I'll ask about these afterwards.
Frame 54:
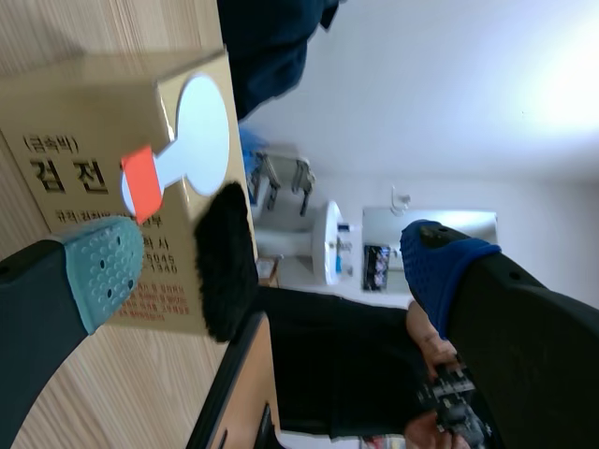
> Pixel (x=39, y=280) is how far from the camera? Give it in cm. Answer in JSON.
{"answer_cm": 7.7}
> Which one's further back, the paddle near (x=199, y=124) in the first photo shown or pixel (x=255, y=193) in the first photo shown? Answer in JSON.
{"answer": "pixel (x=255, y=193) in the first photo shown"}
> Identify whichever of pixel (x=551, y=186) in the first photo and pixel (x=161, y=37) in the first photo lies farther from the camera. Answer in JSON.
{"answer": "pixel (x=551, y=186) in the first photo"}
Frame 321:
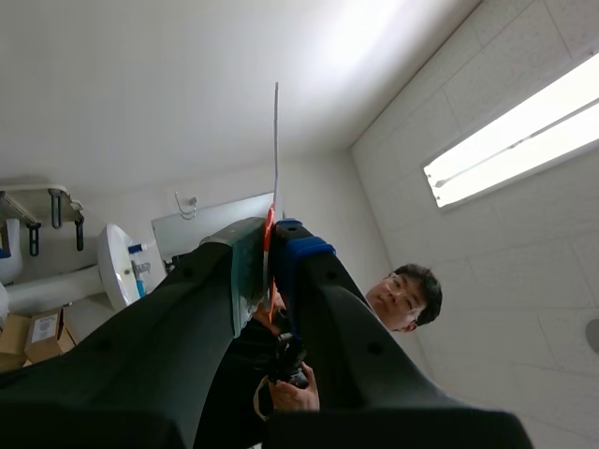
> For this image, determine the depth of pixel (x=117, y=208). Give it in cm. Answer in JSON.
{"answer_cm": 242.3}
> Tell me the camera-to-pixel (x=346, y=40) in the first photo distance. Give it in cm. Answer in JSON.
{"answer_cm": 131.6}
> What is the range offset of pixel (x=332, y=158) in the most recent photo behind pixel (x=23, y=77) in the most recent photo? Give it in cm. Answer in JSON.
{"answer_cm": 161.0}
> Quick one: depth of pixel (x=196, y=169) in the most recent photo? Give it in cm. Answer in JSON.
{"answer_cm": 241.1}
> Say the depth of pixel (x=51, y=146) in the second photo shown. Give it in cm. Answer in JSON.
{"answer_cm": 164.7}
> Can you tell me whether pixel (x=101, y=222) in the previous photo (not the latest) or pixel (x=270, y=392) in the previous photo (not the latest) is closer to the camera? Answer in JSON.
{"answer": "pixel (x=101, y=222) in the previous photo (not the latest)"}
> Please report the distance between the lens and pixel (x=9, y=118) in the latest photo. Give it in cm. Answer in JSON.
{"answer_cm": 137.7}
